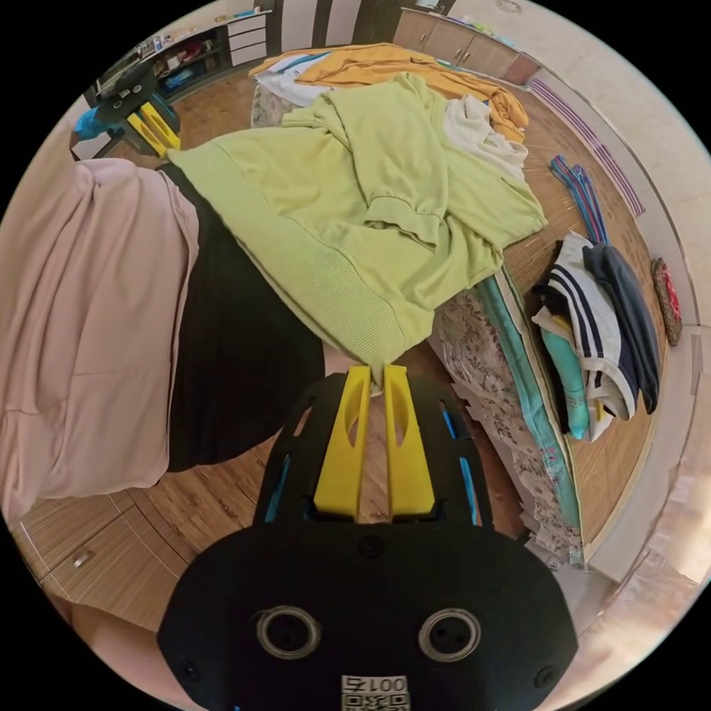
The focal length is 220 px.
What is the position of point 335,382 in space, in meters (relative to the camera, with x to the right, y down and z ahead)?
(-0.009, 0.012, 0.103)

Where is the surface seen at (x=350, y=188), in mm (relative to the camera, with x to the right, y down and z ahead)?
(-12, -281, 325)

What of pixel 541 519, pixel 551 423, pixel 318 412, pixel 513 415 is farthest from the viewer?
pixel 541 519

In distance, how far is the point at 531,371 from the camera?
0.372 metres

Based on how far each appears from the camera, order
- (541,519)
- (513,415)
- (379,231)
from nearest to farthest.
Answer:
(379,231) → (513,415) → (541,519)

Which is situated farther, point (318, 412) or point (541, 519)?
point (541, 519)

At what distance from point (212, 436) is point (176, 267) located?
0.165m

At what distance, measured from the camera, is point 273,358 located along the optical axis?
0.207 meters

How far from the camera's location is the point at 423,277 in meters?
0.271

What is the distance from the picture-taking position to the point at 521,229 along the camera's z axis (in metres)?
0.340

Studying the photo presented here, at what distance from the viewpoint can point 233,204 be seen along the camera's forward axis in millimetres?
205

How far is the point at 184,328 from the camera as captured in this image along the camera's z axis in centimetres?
16.7

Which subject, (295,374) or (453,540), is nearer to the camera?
(453,540)

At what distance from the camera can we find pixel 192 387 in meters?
0.172

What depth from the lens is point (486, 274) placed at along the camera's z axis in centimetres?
32.7

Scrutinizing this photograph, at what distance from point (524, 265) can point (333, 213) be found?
14.95 inches

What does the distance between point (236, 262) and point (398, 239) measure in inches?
7.68

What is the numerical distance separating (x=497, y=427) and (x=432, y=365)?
39.6cm

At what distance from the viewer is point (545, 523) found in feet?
1.962

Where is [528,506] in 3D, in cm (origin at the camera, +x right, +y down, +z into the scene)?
(96.5, 83.7, 84.6)

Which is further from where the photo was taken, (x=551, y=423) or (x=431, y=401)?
(x=551, y=423)

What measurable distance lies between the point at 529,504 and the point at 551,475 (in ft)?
2.380

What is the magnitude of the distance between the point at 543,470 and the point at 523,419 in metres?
0.234
